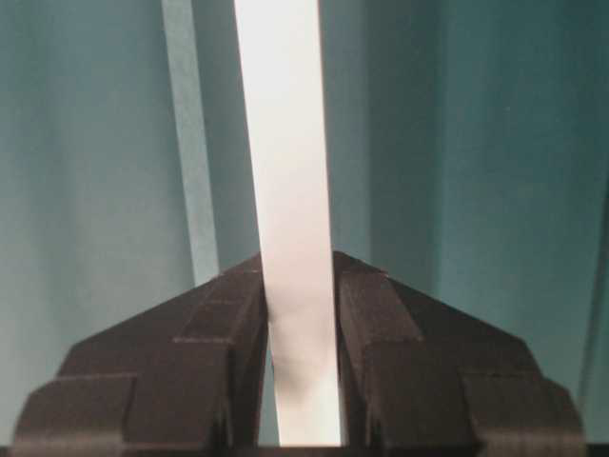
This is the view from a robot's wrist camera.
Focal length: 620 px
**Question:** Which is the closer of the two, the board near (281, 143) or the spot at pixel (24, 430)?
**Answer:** spot at pixel (24, 430)

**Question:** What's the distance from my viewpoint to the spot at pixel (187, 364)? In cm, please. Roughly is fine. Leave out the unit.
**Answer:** 8

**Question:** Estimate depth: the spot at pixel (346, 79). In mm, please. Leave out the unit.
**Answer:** 255

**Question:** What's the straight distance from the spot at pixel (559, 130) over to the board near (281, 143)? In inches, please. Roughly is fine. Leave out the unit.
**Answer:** 7

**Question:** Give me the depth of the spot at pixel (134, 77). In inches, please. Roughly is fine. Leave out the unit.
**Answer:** 10

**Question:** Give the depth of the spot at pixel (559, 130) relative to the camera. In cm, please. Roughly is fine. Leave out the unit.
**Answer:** 26

